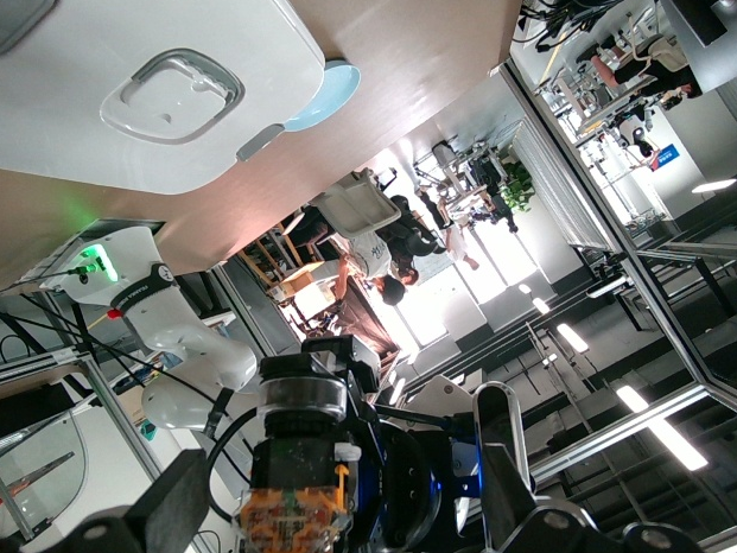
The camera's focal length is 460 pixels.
Prompt: Tell me the distance from the camera to the spot at pixel <20, 25>. Report lengths in mm. Number only.
Response: 253

Prompt: Give me the depth of the spot at pixel <355, 17>. Report lengths in mm. Number only.
Response: 729

Prompt: Is the camera closer to the spot at pixel <118, 254> than to the spot at pixel <264, 14>? (Y/N)
Response: N

Prompt: What is the distance between the camera and the spot at pixel <198, 413>? Report lengths in mm. Number only.
Response: 847

Prompt: In the actual world, the spot at pixel <355, 17> is how far from the spot at pixel <211, 386>? Report lengths in mm. Number only.
Response: 694

Prompt: Please report the distance between the lens and the spot at pixel <211, 386>. Report lengths in mm. Number only.
Response: 874

Prompt: how far away is the spot at pixel <367, 528> from the camera in this shot
Report lengths in mm. Number only.
Response: 255

Prompt: How far is the spot at pixel <367, 528> located from the spot at pixel <118, 254>? Report lengths in mm. Number only.
Response: 801

